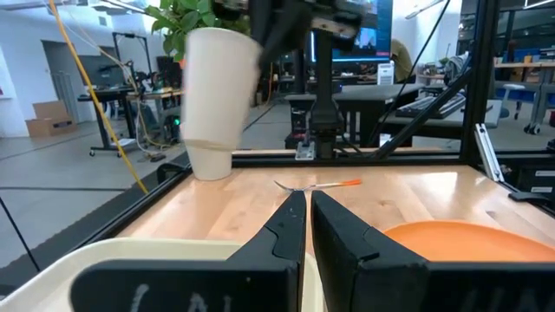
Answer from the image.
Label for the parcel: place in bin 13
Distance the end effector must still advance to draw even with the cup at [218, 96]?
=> 0.168 m
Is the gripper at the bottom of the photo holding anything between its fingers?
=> No, its fingers are empty.
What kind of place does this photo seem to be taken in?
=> A robotics lab or workshop
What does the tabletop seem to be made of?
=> Light-coloured wood
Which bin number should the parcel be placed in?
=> Bin 13
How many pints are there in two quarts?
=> Four pints
